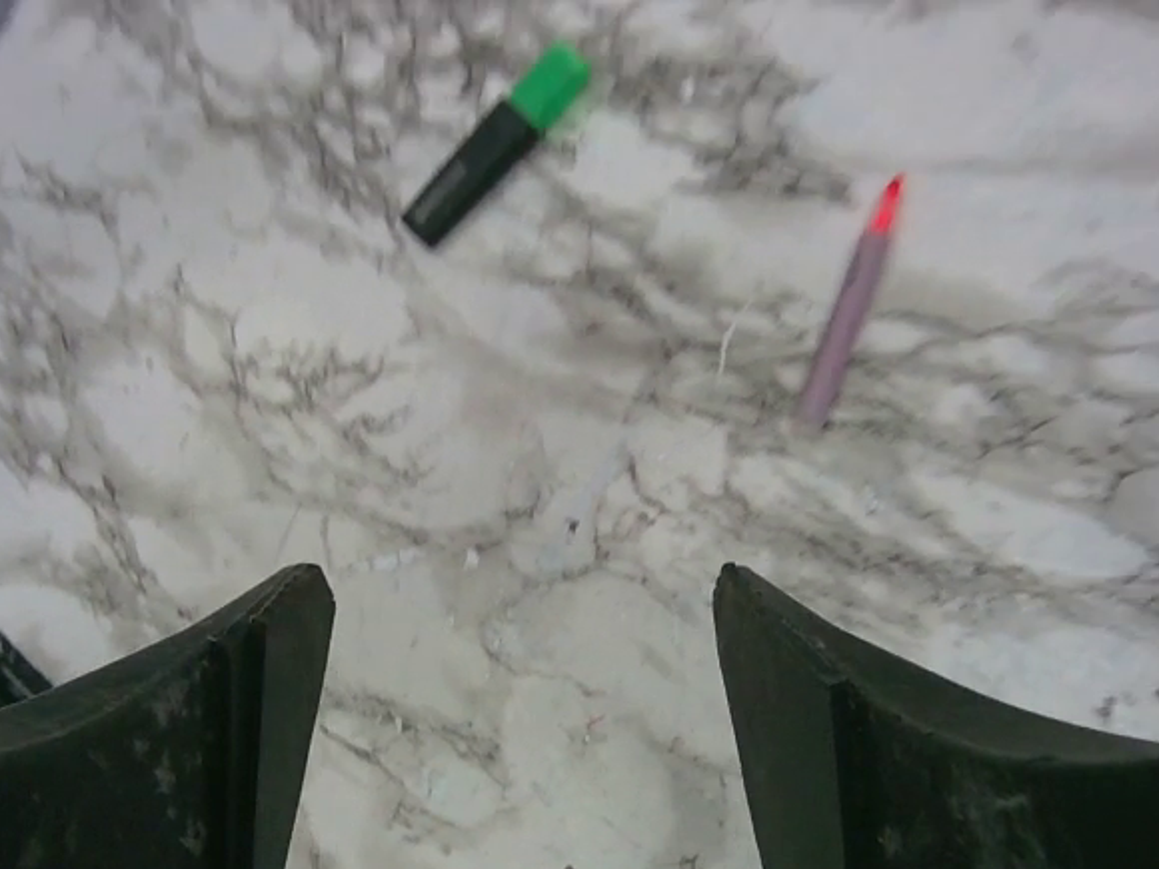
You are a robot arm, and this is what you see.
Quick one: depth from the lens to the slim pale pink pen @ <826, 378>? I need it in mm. 292 millimetres
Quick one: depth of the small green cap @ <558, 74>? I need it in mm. 344 millimetres
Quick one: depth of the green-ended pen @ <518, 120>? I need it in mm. 347 millimetres
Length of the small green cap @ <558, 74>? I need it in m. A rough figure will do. 0.04 metres
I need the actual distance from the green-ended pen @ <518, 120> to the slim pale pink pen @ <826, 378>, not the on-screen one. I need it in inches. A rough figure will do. 7 inches
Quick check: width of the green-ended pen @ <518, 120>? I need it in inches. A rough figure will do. 1 inch
